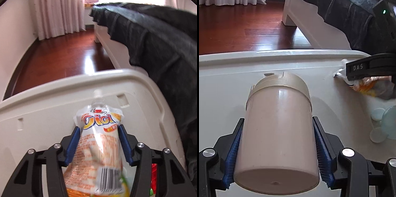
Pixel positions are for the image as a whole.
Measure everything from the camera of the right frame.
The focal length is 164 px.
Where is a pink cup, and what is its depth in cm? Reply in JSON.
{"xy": [278, 138], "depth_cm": 7.8}
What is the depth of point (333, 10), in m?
0.601
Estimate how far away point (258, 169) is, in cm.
6.7
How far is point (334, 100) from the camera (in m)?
0.275
